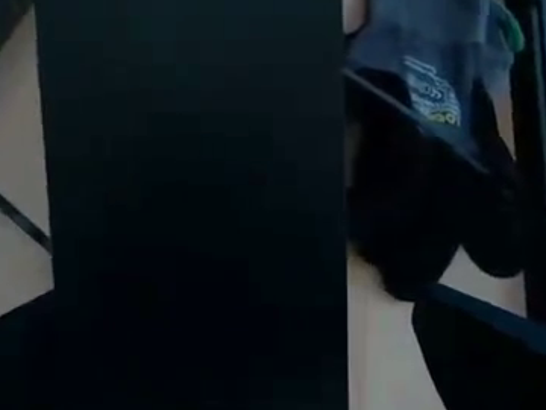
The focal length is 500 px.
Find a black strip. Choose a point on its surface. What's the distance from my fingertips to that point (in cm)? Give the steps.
Where the fingertips would meet: pixel (254, 302), depth ≈ 10.9 cm
Black strip: pixel (191, 41), depth ≈ 7.9 cm
Forward = object depth − fingertip depth = 7.9 − 10.9 = -3.0 cm
Right of the fingertips ≈ -1.3 cm
Down from the fingertips ≈ -4.7 cm
Straight-line distance = √(forward² + right² + down²) = √((-3.0)² + (-1.3)² + (-4.7)²) = 5.7 cm
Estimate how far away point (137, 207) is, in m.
0.082
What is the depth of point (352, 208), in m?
0.252
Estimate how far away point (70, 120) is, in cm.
8.0
